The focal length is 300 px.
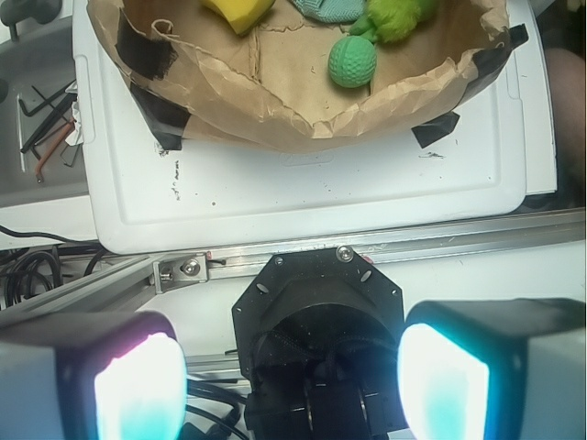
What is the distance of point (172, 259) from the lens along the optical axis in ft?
0.926

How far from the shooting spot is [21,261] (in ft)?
1.015

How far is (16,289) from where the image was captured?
0.309 meters

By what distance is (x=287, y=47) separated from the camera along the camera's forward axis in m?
0.255

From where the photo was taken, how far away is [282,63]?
25.6cm

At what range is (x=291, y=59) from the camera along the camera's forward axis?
0.255 m

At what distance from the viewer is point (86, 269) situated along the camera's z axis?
1.021 feet

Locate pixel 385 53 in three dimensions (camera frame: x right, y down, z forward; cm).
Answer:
(9.1, -14.6, 25.0)

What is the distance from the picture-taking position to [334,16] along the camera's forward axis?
0.790 ft

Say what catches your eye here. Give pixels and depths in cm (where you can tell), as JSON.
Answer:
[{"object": "bag", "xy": [275, 110]}, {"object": "white tray", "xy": [303, 192]}, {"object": "textured green ball", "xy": [352, 61], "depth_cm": 23.2}]

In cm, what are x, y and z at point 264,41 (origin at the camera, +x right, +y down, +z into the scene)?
(-1.2, -15.8, 25.5)
